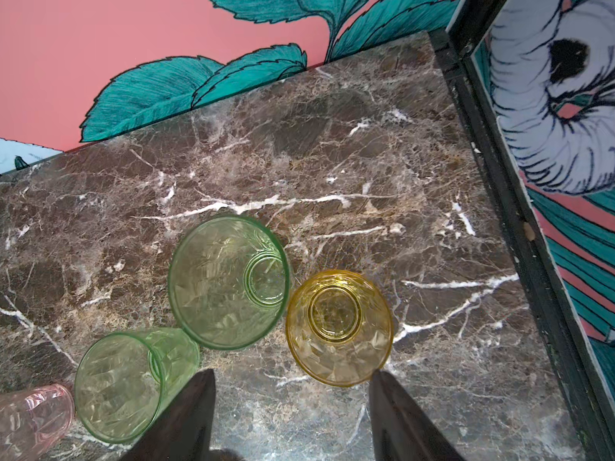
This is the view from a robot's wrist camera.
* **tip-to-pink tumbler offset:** 0.267m to the left, then 0.169m down, then 0.082m forward
